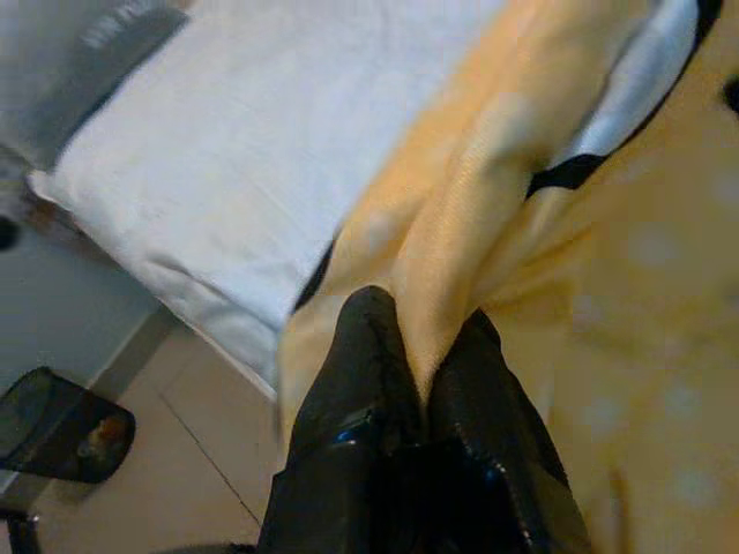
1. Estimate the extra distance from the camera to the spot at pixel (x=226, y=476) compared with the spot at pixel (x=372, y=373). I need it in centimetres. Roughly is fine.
92 centimeters
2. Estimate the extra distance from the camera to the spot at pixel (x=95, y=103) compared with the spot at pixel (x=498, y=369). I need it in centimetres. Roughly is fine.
81 centimeters
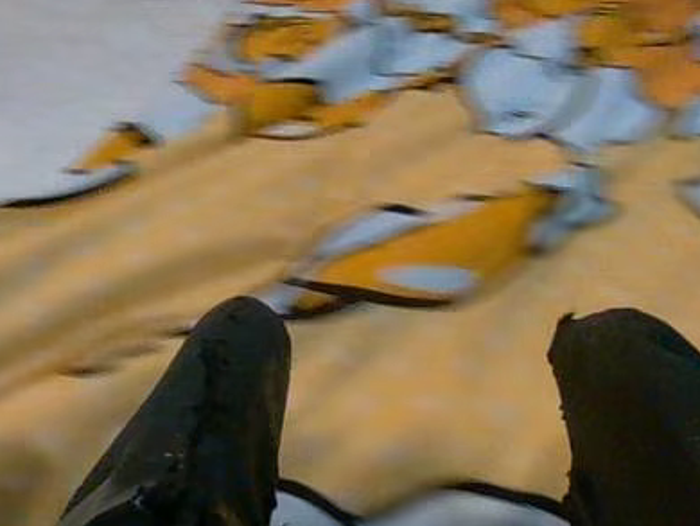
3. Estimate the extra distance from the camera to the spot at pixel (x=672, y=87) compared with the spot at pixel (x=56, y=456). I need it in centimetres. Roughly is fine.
25 centimeters
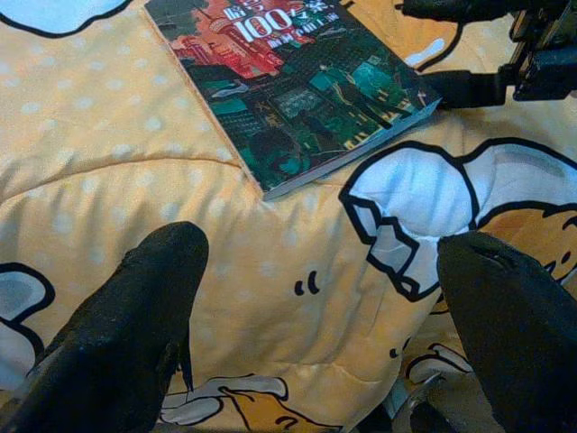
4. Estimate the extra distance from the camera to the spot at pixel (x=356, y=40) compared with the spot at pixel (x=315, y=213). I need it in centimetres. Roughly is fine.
5 centimeters
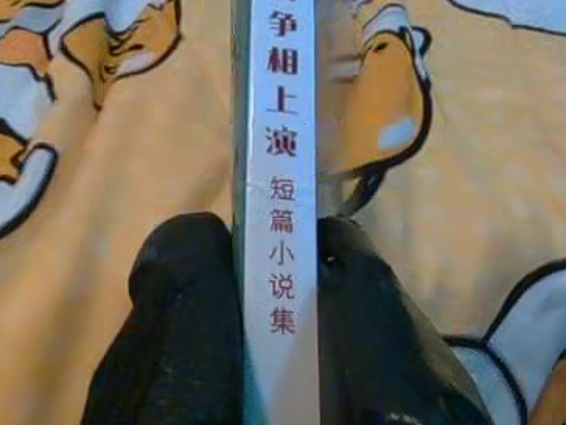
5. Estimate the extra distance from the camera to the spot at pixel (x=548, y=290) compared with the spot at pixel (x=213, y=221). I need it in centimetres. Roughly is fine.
24 centimeters
